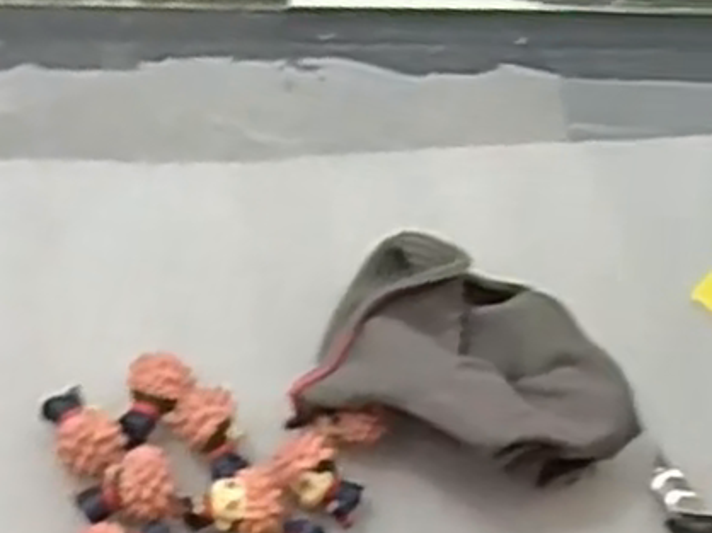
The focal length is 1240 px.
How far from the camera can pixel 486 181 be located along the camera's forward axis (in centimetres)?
45.2

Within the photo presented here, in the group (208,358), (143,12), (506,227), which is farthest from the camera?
(143,12)

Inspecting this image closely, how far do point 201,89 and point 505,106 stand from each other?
119 mm

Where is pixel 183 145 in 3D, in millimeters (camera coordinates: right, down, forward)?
(-65, -46, 465)

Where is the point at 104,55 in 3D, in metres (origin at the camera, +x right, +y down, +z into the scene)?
(-0.098, -0.083, 0.482)

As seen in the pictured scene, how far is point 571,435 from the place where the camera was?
368 millimetres

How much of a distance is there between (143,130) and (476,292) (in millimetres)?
146

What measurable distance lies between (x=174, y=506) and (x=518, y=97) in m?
0.22

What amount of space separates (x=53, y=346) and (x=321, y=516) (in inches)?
4.13

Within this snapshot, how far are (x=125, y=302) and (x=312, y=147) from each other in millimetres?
103

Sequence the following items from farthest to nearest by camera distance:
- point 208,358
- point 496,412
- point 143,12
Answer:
point 143,12
point 208,358
point 496,412

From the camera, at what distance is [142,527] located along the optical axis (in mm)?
360

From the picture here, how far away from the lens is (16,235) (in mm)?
423

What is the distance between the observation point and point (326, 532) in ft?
1.23

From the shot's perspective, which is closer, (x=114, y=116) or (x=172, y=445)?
(x=172, y=445)

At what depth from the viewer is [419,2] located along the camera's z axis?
0.52 meters

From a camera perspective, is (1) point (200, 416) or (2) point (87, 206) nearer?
(1) point (200, 416)

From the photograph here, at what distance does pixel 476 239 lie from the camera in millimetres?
439

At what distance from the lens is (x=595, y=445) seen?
1.222 ft

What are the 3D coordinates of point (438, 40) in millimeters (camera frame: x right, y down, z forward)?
(33, -92, 507)

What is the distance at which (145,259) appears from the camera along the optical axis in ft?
1.38

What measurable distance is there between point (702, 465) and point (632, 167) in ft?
0.39

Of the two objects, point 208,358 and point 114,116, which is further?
point 114,116
